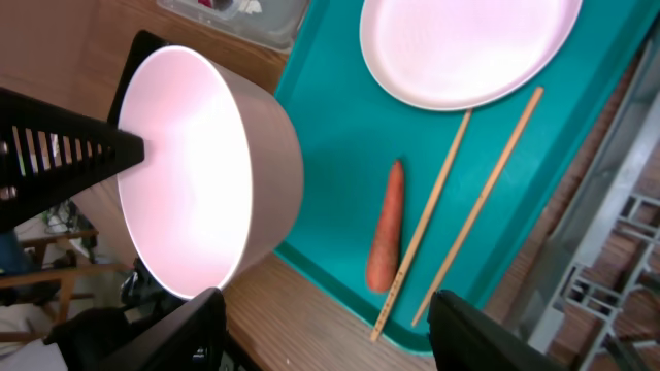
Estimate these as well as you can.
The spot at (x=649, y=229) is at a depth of twenty-three centimetres.
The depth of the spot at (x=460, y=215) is thirty centimetres.
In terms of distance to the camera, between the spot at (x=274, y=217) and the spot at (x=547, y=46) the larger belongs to the spot at (x=547, y=46).
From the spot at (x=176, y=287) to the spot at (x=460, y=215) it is twenty-four centimetres.
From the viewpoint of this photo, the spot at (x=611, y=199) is eighteen centimetres away.
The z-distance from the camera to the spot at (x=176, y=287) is seventeen centimetres.
